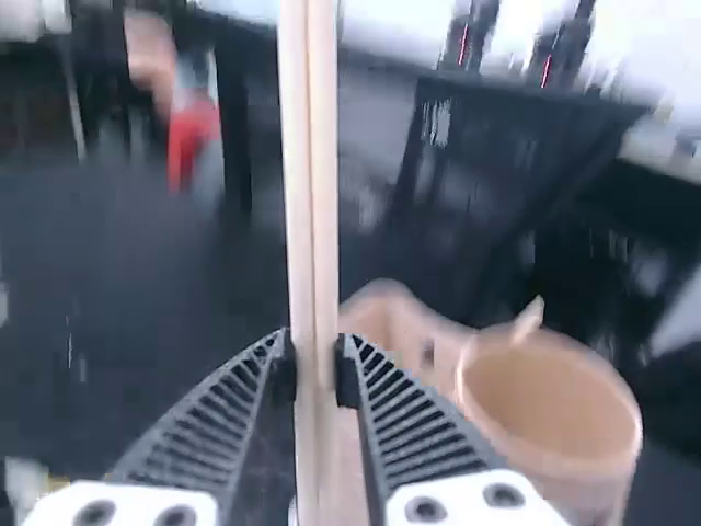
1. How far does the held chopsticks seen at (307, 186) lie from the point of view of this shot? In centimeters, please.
10.9 centimeters.
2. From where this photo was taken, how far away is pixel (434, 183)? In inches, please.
22.3 inches.
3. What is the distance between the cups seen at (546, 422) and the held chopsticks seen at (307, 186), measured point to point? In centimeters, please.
20.4 centimeters.
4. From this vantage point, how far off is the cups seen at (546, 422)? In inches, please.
9.9 inches.
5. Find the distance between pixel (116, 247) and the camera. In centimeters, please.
52.2 centimeters.
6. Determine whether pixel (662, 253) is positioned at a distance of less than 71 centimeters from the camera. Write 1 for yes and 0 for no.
0
